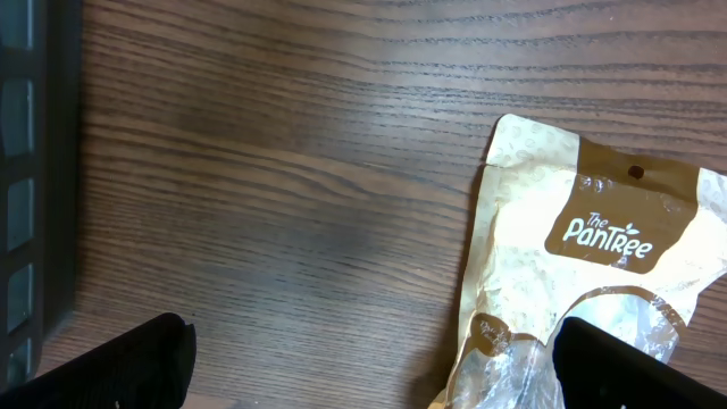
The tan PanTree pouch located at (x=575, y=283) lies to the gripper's right.
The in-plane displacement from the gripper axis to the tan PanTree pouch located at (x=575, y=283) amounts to 11.7 cm right and 5.5 cm down.
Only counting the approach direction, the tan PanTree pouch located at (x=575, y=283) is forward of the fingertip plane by 9.2 cm.
